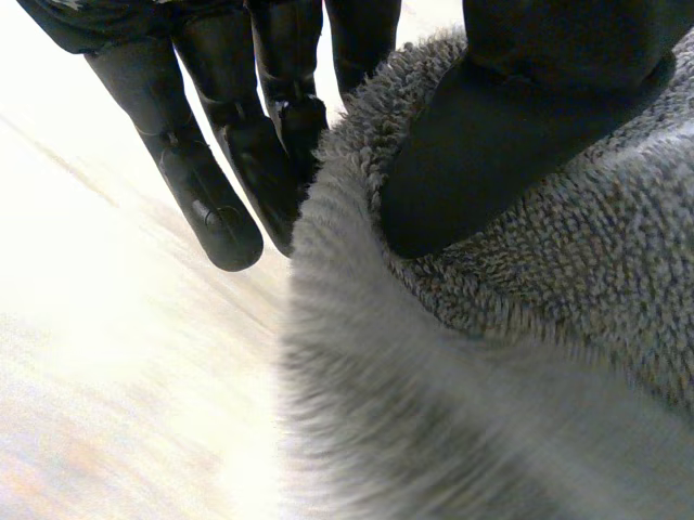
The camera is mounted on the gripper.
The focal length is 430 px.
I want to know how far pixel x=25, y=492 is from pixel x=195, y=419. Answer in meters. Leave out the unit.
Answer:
0.179
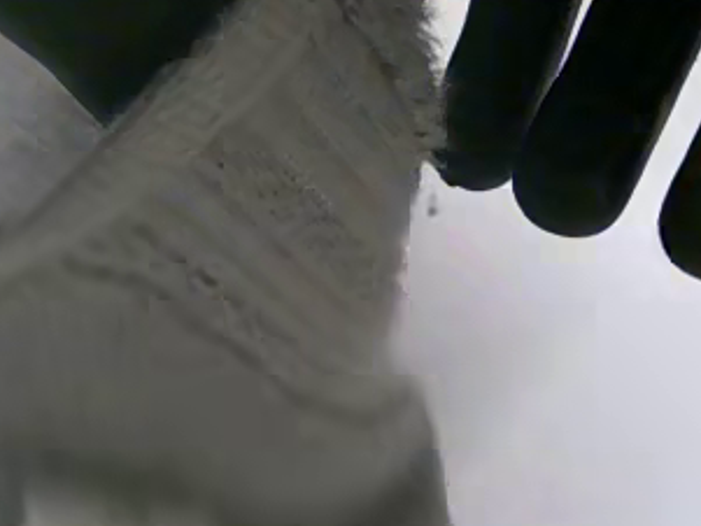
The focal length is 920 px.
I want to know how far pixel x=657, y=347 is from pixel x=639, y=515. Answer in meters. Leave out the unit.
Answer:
0.076
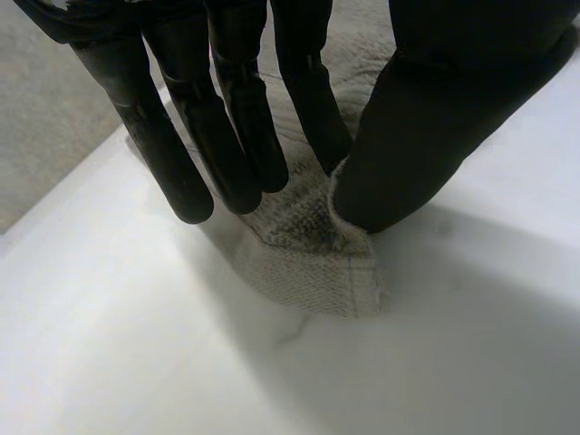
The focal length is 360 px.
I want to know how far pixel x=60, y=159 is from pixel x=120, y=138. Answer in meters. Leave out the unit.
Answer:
0.108
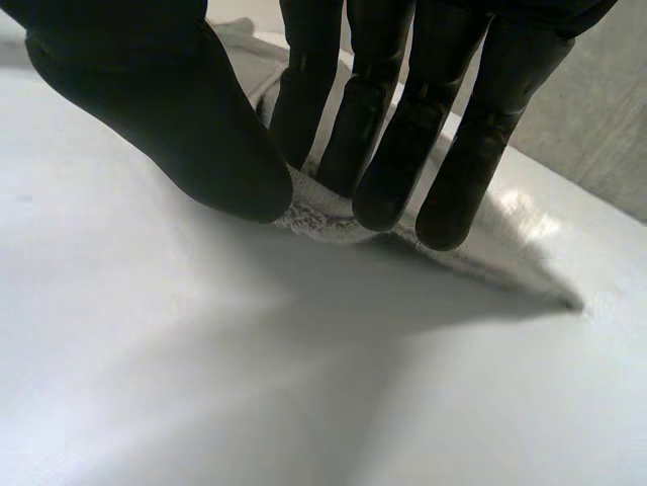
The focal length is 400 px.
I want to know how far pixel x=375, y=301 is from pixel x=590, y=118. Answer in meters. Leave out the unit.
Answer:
0.458
